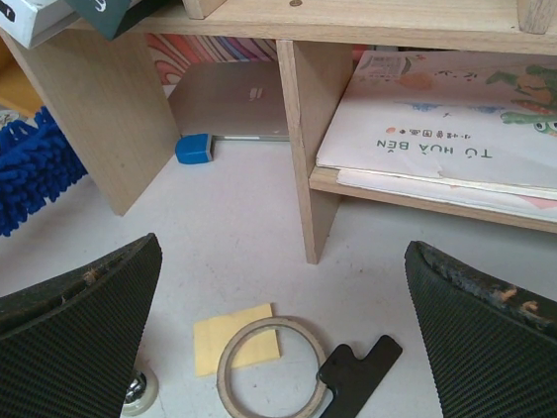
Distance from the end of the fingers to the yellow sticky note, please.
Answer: Estimated at 9.8 in.
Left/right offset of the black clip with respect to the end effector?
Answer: From here, 2.2 in to the right.
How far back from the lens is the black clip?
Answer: Somewhere near 12.4 in.
